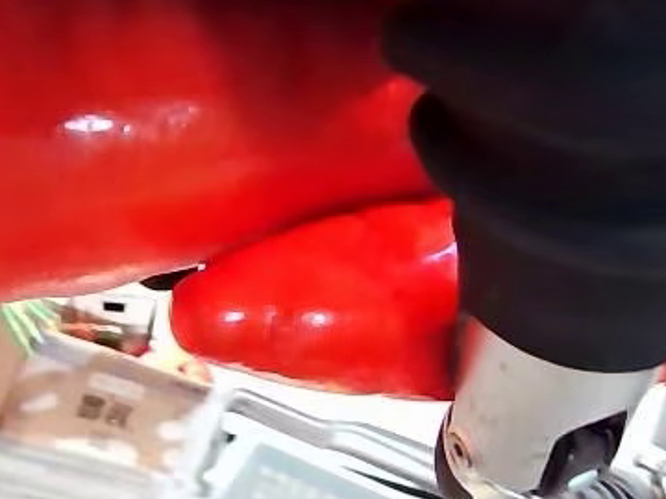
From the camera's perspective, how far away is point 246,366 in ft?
0.287

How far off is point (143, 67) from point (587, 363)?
7.0 cm

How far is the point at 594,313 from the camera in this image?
0.235ft

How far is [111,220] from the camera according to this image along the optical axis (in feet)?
0.231

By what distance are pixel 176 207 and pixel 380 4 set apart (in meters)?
0.040

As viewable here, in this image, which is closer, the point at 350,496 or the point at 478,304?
the point at 478,304

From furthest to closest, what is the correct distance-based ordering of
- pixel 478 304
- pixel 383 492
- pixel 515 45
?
pixel 383 492, pixel 478 304, pixel 515 45

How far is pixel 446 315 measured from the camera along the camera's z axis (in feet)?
0.292

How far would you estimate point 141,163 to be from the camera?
6.9 cm

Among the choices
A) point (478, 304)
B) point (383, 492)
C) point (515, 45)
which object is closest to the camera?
point (515, 45)

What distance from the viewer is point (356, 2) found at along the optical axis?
0.256ft

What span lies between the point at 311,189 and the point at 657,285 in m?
0.045

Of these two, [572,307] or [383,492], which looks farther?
[383,492]

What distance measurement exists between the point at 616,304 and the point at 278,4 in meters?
0.057

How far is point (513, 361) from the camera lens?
3.26 inches

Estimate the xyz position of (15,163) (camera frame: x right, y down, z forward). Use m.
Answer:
(-0.037, -0.010, 0.064)

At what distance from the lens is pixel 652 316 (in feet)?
0.235

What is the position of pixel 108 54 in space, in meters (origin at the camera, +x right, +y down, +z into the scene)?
(-0.027, -0.023, 0.066)

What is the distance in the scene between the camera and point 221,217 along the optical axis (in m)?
0.077

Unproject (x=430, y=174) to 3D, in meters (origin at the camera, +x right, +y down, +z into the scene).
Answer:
(0.012, -0.009, 0.070)
